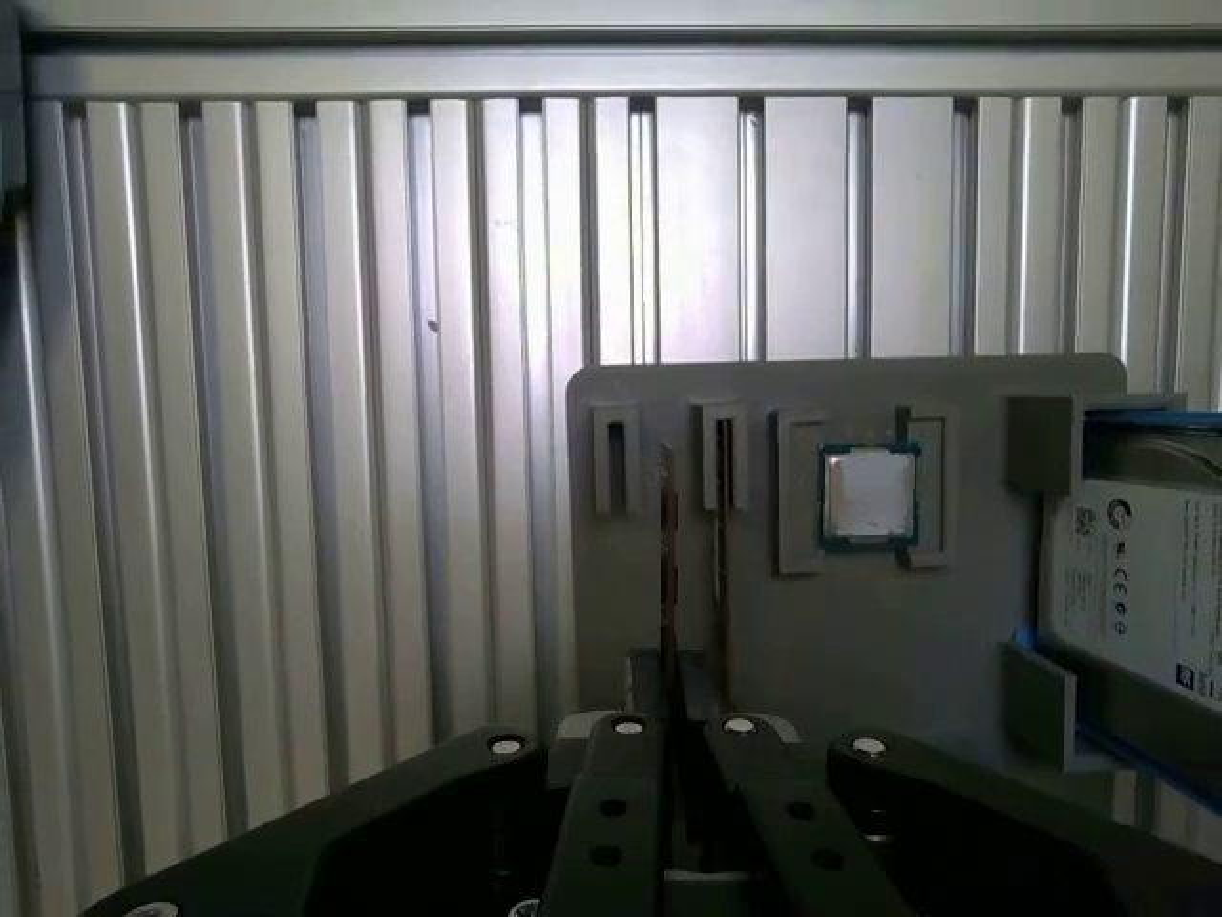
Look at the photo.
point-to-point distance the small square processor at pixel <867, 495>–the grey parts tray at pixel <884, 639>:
5.8 centimetres
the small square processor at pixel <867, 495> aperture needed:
3.3 centimetres
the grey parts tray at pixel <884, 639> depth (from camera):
27.8 centimetres
